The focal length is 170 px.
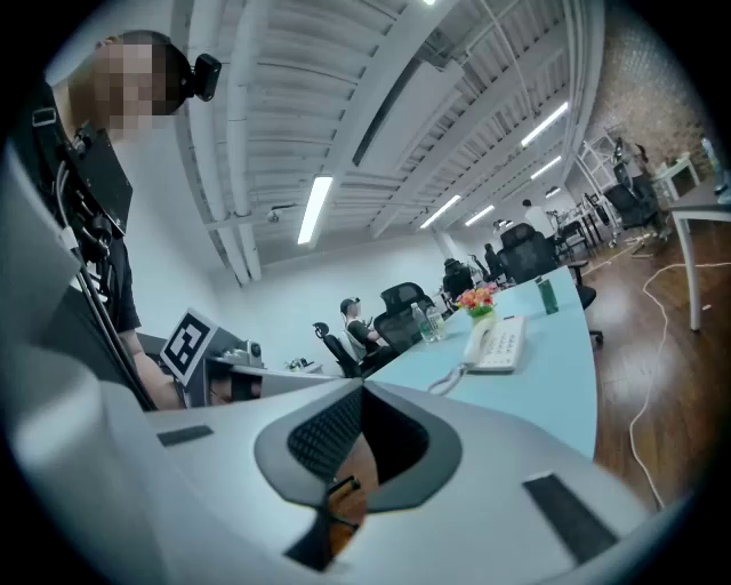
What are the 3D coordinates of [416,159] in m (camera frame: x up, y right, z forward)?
(2.269, 0.859, 2.501)

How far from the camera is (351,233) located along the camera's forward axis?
151.41 inches

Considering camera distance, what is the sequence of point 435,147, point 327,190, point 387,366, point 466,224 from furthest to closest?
point 466,224
point 435,147
point 327,190
point 387,366

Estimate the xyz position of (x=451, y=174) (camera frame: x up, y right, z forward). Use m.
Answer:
(2.684, 1.959, 3.300)

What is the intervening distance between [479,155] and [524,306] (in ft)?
14.027

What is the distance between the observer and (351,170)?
2.266 meters

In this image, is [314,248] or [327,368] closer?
[327,368]

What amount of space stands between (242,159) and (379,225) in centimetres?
314.2

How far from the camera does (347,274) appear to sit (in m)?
3.493

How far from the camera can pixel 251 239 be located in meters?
1.853

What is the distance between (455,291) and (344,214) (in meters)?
2.522

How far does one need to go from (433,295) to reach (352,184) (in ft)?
10.016

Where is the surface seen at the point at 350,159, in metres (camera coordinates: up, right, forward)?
(1.513, -0.189, 1.705)

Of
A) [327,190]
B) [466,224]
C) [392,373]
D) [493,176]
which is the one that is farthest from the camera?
[466,224]

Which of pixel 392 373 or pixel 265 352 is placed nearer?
pixel 392 373

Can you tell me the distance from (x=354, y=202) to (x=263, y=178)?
1687 millimetres

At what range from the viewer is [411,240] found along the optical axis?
176.85 inches

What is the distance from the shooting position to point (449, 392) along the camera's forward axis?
399 millimetres

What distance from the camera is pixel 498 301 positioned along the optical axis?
90.0 cm

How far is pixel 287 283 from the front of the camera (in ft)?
9.807

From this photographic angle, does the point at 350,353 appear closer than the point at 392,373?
No

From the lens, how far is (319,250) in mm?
3421

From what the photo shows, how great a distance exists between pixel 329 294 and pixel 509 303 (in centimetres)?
287.1
